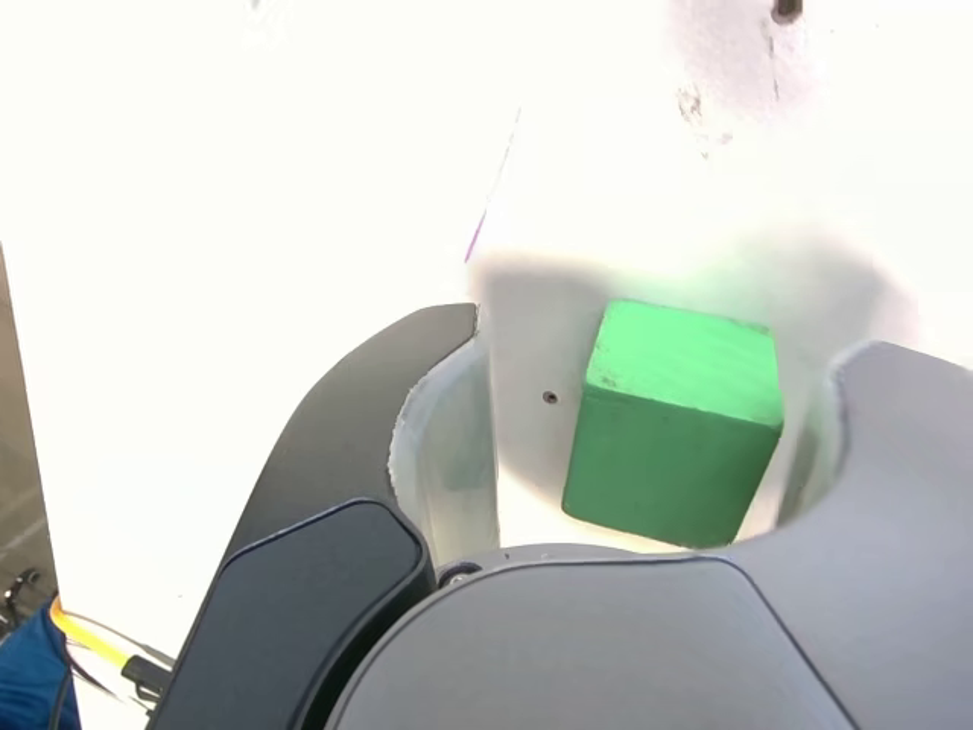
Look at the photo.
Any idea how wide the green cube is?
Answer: I'd say 0.040 m.
